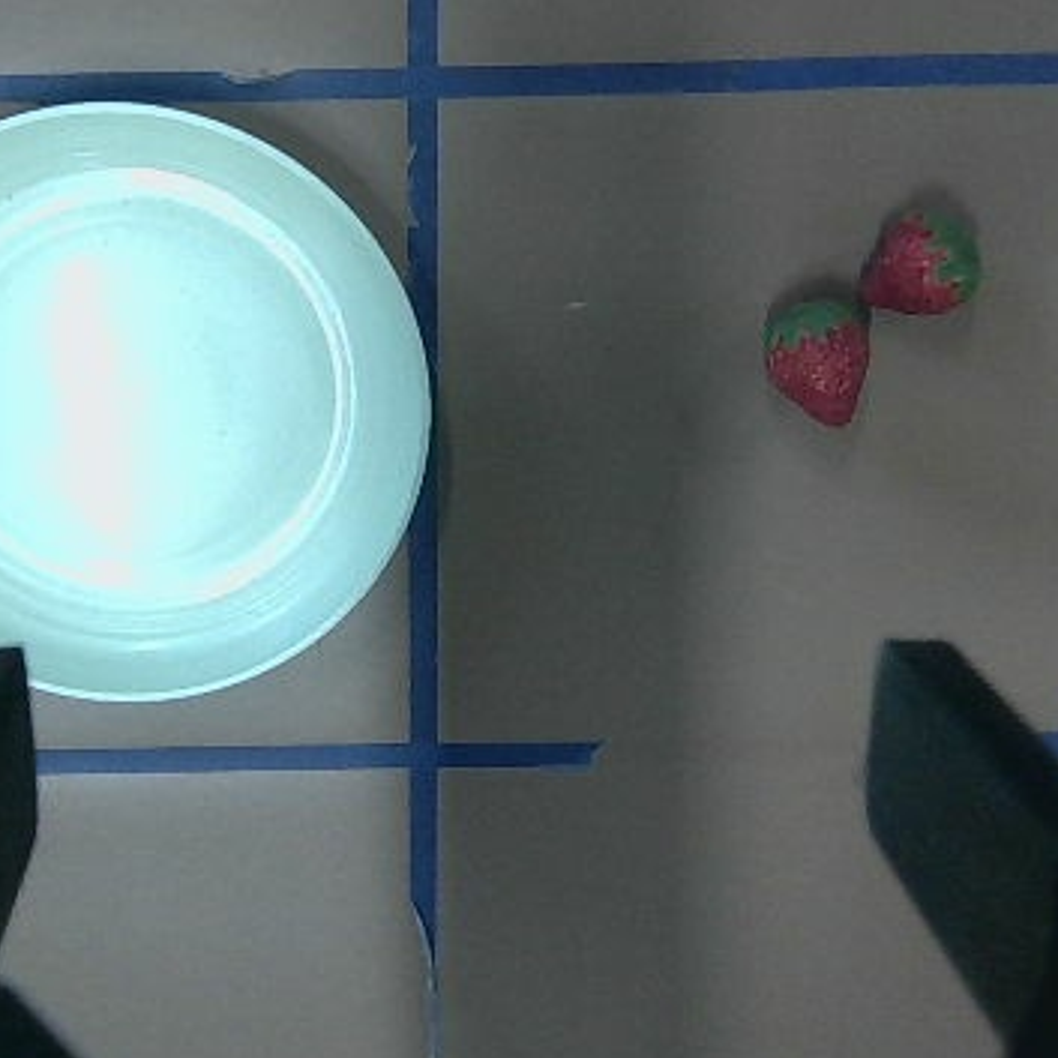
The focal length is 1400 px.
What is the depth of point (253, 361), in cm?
46.1
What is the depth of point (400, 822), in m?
0.510
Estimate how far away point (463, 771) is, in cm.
50.5
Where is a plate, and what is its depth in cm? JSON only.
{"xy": [121, 382], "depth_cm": 46.4}
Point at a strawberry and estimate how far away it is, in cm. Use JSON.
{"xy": [813, 343], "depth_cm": 43.9}
